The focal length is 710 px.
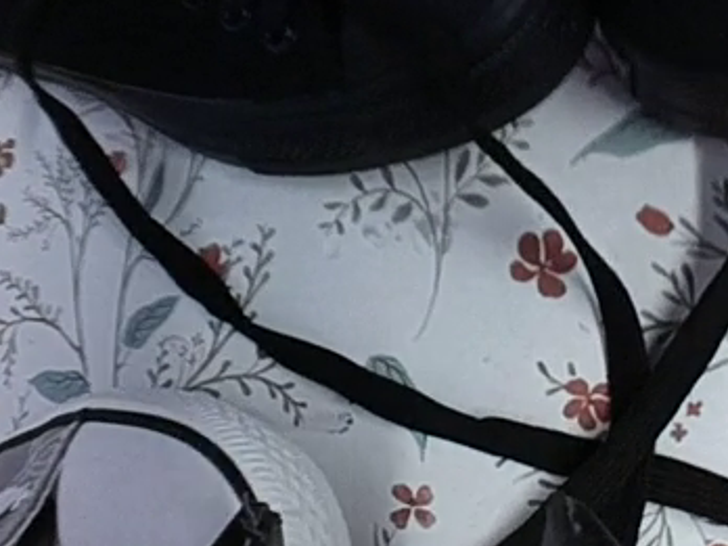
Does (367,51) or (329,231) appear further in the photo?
(329,231)

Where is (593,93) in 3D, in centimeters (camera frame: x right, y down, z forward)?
(6.0, -4.6, 17.4)

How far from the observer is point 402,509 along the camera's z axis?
171 millimetres

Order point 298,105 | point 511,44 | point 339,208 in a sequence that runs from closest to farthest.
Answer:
point 511,44
point 298,105
point 339,208

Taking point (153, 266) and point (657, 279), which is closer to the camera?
point (657, 279)

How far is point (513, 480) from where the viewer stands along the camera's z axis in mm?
163

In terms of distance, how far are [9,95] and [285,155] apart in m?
0.15

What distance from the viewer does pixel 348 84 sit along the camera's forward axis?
0.15m

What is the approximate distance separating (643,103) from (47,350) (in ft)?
0.63

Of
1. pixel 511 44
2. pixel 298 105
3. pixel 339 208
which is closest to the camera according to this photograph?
pixel 511 44

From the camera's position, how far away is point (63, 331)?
0.22 meters

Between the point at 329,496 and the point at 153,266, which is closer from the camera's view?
the point at 329,496

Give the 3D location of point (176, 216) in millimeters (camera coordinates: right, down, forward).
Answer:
(-57, -16, 210)

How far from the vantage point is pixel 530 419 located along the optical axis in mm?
165

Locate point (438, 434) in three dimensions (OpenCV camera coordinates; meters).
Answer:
(0.018, 0.039, 0.170)

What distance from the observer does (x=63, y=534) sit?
0.484 feet

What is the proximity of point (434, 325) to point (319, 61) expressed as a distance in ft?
0.23

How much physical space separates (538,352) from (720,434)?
0.158 ft

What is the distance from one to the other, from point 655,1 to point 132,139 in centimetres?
16.7

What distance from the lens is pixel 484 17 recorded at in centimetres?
14.1

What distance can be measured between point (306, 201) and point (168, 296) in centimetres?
5.0

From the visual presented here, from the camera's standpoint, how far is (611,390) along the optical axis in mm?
159

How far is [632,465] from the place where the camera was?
0.15m
